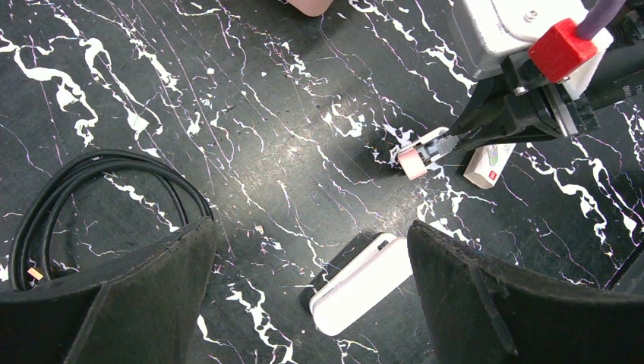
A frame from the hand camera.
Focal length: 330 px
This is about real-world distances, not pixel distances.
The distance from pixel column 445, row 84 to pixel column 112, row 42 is 32.4 centimeters.
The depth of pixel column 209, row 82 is 30.3 centimeters.
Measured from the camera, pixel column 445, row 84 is 34.6 centimeters away.
